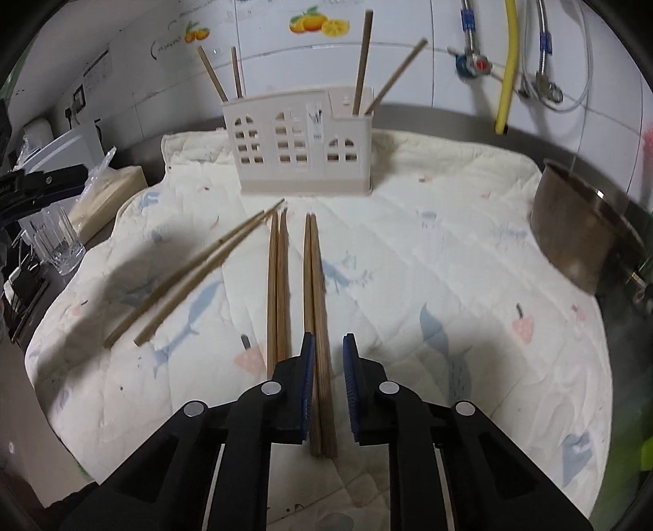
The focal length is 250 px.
Measured in 3D, the distance from the spot at pixel (260, 177) to the spot at pixel (414, 186) is 22.0 centimetres.
The camera's distance to the spot at pixel (269, 402) comes out to 7.1 centimetres.
Comparing the spot at pixel (317, 388) with the spot at pixel (418, 195), the object at greater depth is the spot at pixel (418, 195).
Of the spot at pixel (260, 177) and the spot at pixel (378, 280), the shallower in depth is the spot at pixel (378, 280).
The photo places the spot at pixel (153, 220) at a depth of 32.8 centimetres.
A string stretched from the spot at pixel (378, 280) to the spot at pixel (317, 388) would measure 10.5 centimetres.
Judging by eye, the spot at pixel (414, 186) is 33.2 centimetres from the camera.
